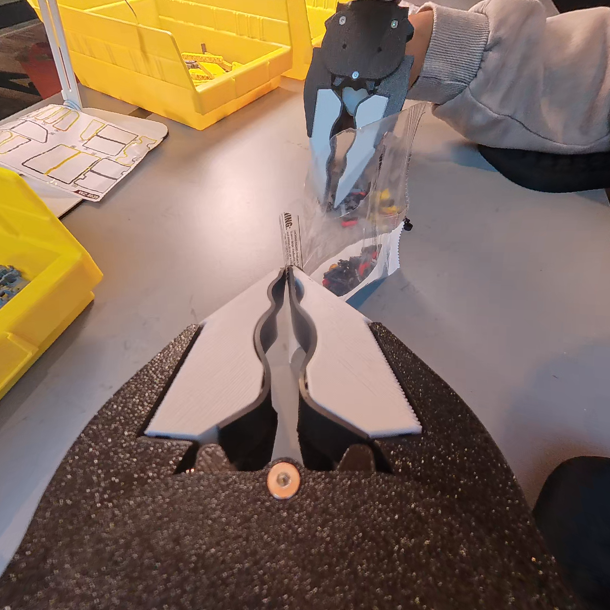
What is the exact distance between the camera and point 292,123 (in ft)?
1.30

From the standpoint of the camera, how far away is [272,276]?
4.85 inches

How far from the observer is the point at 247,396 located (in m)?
0.07

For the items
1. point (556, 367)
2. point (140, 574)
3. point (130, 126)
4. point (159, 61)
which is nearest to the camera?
point (140, 574)

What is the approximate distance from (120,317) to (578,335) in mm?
353

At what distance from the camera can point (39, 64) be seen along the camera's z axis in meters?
1.47

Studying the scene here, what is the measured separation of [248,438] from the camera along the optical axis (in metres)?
0.07

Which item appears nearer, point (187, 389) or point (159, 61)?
point (187, 389)

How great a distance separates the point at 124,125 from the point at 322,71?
28.6 centimetres

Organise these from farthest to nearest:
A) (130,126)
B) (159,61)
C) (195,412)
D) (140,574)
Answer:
(130,126) > (159,61) > (195,412) > (140,574)

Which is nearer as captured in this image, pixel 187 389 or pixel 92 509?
pixel 92 509

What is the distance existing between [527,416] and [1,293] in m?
0.38

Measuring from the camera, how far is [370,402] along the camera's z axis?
73 mm

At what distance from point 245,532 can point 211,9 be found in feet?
2.14

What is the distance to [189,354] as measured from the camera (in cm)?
8.3

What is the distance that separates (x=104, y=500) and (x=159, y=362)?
0.04m

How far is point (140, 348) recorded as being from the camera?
0.20 meters

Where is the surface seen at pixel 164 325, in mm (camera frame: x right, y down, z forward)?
(-109, 16, 214)

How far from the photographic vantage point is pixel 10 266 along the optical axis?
0.23 m

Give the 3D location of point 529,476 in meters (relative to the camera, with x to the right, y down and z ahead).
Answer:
(0.129, 0.099, 0.173)

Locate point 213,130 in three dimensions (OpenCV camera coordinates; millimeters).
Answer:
(-128, -239, 379)

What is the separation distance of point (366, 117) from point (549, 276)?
0.707 feet
